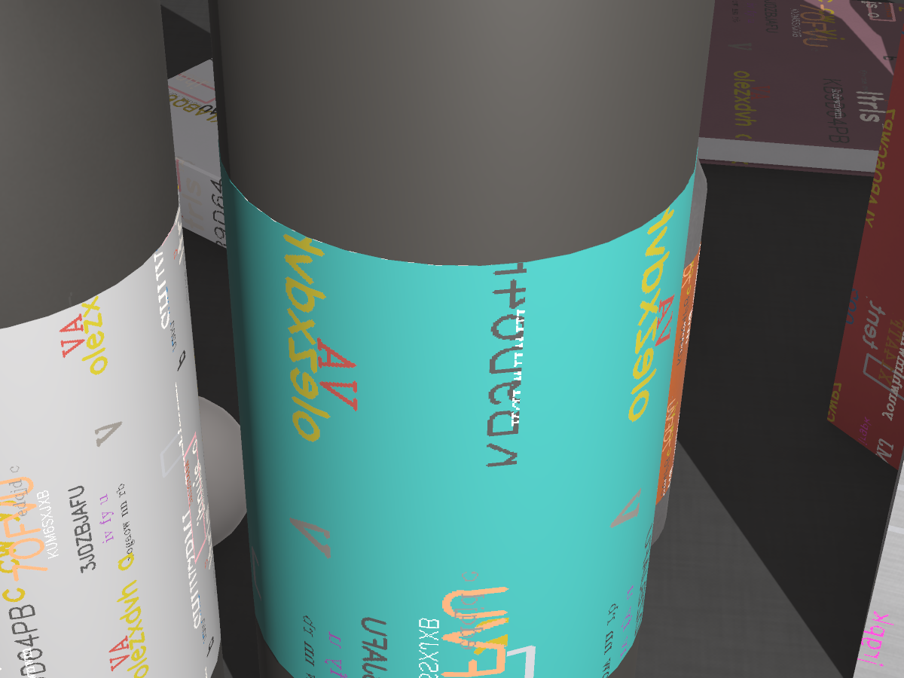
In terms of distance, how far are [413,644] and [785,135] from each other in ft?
1.093

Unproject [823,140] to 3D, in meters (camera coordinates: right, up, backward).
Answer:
(0.134, 0.072, -0.597)

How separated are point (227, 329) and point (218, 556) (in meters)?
0.102

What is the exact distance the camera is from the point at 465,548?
30.7 cm

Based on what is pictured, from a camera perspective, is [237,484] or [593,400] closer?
[593,400]

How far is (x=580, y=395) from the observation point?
11.56 inches

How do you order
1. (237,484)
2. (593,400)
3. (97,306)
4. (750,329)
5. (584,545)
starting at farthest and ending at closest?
(750,329) → (237,484) → (584,545) → (593,400) → (97,306)

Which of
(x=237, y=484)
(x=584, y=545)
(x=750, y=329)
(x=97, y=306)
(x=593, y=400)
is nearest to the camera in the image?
(x=97, y=306)

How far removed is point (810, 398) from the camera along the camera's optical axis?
1.622 ft

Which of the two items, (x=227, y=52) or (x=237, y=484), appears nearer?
(x=227, y=52)

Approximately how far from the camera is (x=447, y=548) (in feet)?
1.009

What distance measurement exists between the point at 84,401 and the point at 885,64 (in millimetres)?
451

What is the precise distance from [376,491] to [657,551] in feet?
0.514

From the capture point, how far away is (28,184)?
25.1 cm

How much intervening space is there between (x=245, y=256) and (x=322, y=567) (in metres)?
0.066

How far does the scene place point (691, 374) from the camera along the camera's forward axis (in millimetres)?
503

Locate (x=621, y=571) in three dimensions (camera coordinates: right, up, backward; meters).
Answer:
(0.034, -0.047, -0.334)

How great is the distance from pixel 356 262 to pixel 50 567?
0.080 meters

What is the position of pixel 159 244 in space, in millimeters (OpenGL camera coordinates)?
(-50, 16, -282)

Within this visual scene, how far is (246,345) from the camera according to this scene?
309mm

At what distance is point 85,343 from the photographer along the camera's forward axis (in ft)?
0.896

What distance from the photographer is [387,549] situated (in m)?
0.310

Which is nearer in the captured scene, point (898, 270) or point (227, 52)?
point (227, 52)
